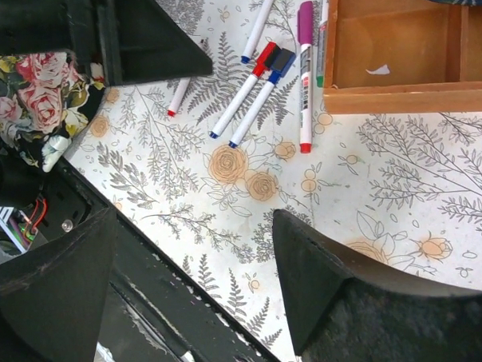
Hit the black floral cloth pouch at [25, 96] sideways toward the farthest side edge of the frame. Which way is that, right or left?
Right
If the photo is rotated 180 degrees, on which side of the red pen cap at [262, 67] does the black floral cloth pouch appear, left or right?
Right
